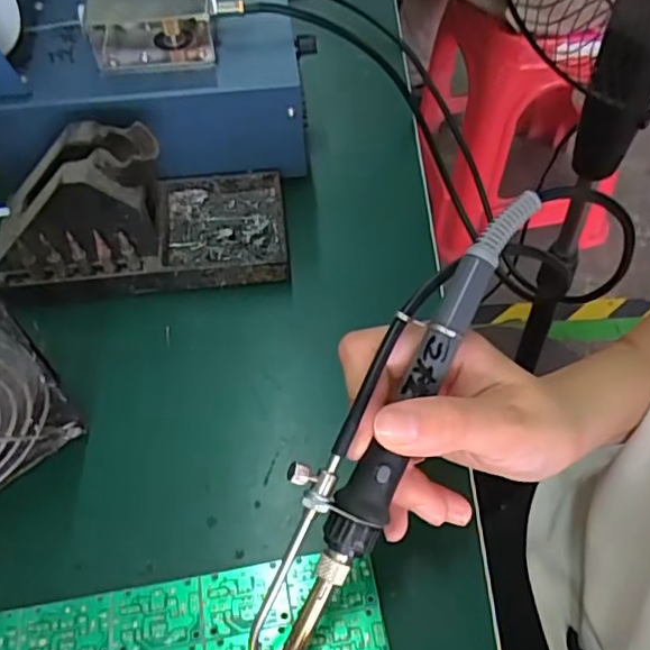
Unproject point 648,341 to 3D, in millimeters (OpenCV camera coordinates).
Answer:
(169, 9, 333)

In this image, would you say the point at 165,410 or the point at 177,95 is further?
the point at 177,95

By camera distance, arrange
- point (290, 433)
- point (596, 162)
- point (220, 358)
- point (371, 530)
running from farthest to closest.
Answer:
point (596, 162) → point (220, 358) → point (290, 433) → point (371, 530)

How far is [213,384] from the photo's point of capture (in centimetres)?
33.1

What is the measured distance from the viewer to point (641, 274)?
134.5 cm

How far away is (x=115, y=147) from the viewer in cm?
33.9

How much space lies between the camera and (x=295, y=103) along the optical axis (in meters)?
0.372

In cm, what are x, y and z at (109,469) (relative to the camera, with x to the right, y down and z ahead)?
(-10.1, 6.8, 30.2)

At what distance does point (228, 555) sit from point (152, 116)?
239 mm

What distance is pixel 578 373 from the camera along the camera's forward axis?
0.309 m

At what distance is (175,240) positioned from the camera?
0.385 metres

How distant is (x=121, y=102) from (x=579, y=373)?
0.907 feet

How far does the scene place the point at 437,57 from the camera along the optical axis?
4.611 feet

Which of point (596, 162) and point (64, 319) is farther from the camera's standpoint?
point (596, 162)

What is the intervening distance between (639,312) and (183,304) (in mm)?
1208

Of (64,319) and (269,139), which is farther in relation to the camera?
(269,139)

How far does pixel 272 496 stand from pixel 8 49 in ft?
0.918

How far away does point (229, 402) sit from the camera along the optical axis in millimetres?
326

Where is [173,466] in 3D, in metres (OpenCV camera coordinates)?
(-0.072, 0.067, 0.304)

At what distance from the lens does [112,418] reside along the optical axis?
0.318 m

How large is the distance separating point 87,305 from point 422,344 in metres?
0.207

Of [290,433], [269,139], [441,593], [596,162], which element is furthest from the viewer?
[596,162]

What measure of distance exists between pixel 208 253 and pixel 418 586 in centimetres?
21.5
